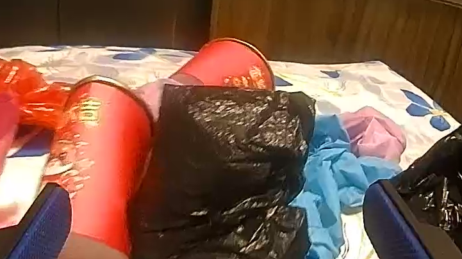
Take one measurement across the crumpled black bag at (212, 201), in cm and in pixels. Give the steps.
Real size ≈ 7.1 cm
Opposite edges: (136, 197), (294, 206)
Size in the image = √((294 − 136)² + (206 − 197)²) = 158 px
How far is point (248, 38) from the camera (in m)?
0.97
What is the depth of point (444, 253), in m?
0.07
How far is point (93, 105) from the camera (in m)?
0.19
